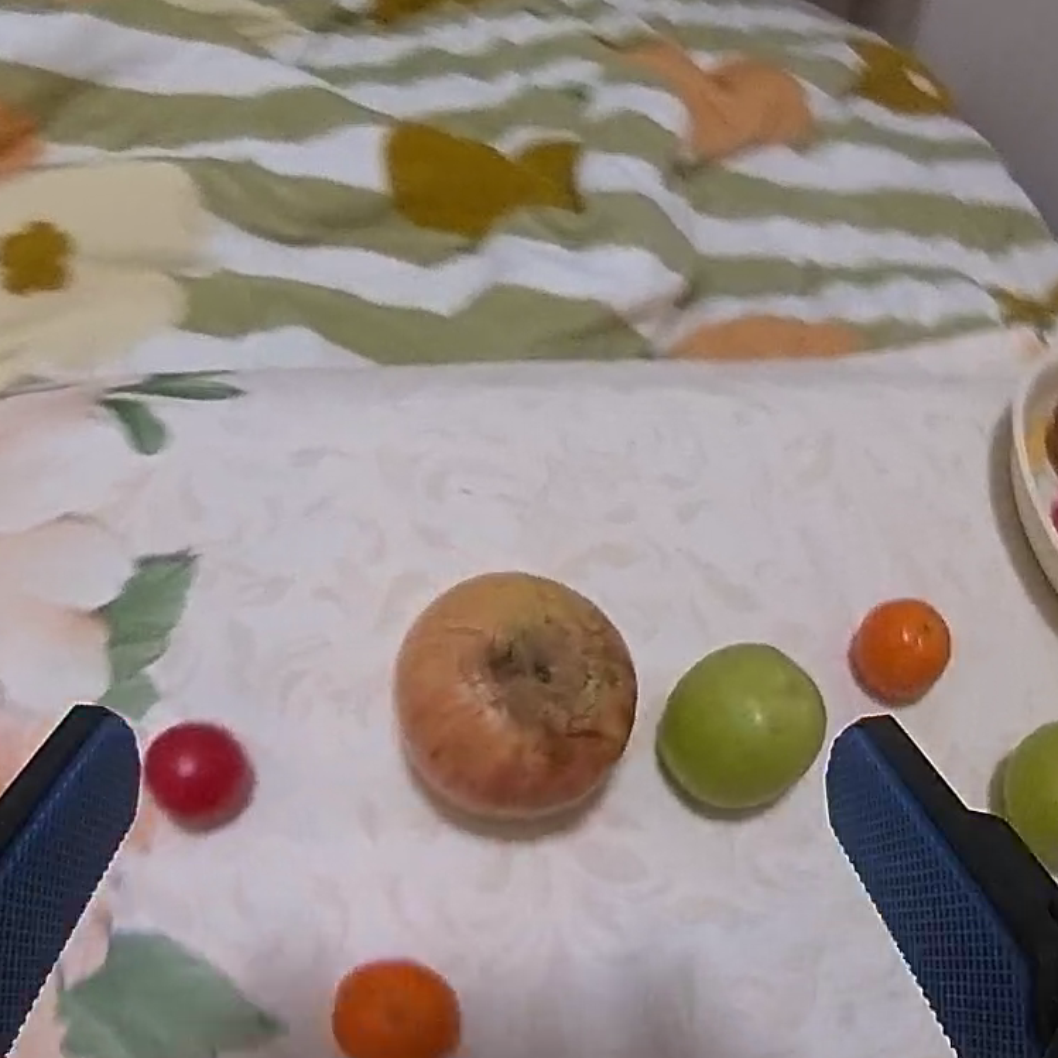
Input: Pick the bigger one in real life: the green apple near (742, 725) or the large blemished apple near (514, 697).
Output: large blemished apple
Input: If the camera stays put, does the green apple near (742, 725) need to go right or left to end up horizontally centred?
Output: left
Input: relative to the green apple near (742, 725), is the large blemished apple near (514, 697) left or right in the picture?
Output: left
